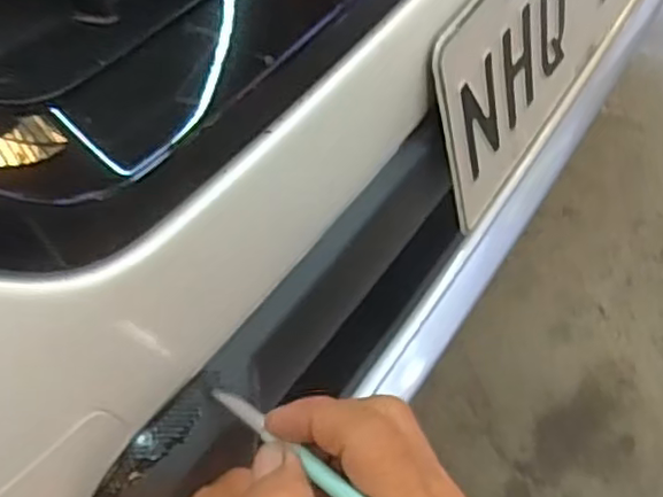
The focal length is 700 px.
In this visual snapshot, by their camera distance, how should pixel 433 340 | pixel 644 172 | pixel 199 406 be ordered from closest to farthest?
pixel 199 406 → pixel 433 340 → pixel 644 172

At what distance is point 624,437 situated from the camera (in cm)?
75.5

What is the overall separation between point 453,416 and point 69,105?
67.7cm

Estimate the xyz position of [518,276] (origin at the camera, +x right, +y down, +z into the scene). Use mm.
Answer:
(252, 36, 914)

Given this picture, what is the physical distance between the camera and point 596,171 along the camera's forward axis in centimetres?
99.0

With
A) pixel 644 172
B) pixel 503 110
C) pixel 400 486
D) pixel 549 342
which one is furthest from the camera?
pixel 644 172

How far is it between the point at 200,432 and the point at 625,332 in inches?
26.96

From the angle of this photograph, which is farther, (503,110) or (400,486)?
(503,110)

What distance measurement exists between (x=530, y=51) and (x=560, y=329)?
530mm

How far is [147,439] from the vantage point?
0.985ft

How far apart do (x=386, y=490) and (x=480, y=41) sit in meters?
0.235

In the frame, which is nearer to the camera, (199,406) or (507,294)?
(199,406)

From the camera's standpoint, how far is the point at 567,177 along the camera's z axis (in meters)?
0.990

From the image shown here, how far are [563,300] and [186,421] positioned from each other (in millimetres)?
683

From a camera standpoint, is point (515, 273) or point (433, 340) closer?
point (433, 340)

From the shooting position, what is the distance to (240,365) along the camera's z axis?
31.3cm

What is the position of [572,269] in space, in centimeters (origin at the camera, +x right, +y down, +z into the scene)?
(32.7, 2.7, 90.9)

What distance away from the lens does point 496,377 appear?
2.749 feet

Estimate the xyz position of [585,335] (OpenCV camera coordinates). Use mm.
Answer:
(324, 111, 849)

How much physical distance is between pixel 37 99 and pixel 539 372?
718 millimetres

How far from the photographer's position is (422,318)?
493 millimetres

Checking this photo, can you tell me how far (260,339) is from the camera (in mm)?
319

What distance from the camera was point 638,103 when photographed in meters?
1.055
